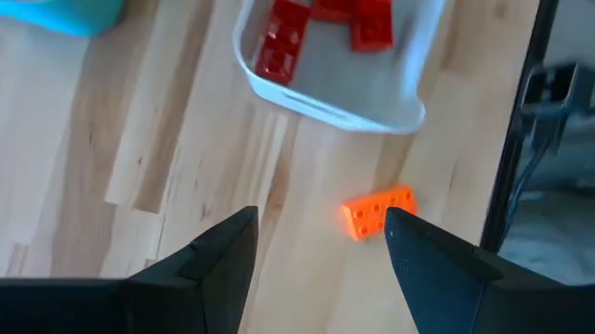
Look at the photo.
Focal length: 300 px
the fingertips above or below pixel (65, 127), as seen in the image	below
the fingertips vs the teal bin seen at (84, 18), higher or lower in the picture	lower
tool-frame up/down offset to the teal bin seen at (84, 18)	up 8.2 centimeters
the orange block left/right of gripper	right
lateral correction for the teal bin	left
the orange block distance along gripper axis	15.4 centimeters
